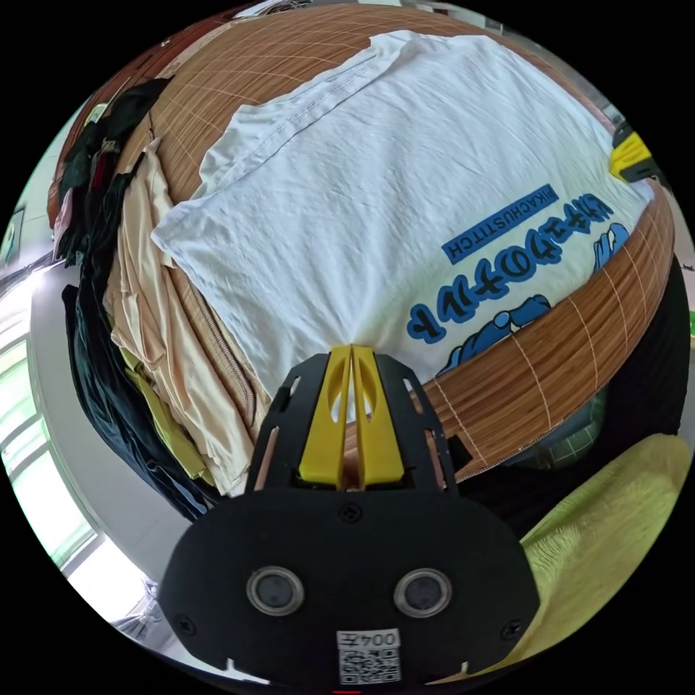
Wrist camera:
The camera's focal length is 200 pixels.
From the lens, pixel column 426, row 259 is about 15.0 cm away.
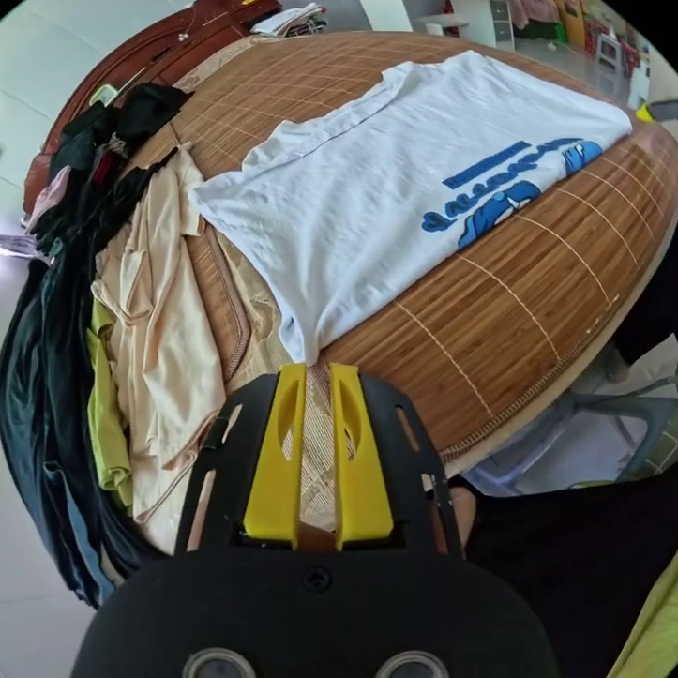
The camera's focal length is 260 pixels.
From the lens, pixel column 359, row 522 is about 5.7 cm away.
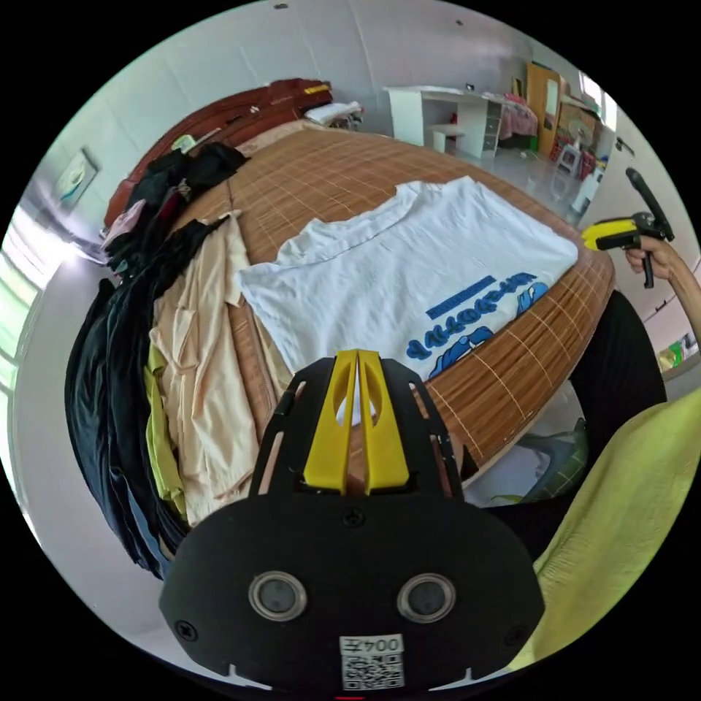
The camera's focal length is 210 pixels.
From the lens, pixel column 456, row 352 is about 23.8 cm away.
